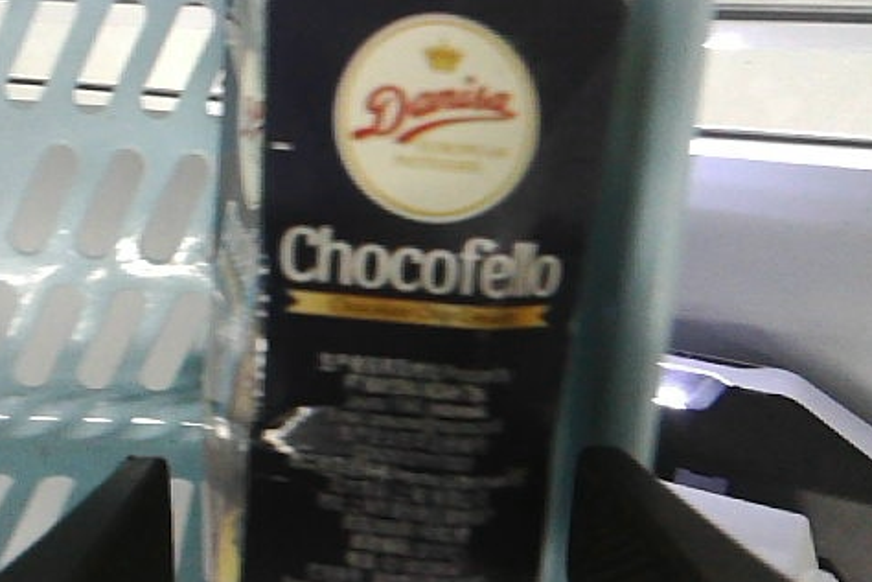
Which way is the basket, left or right of the gripper jaws? left
In the direction the gripper is pointing, how far off is the basket? No need to be exact. 5 in
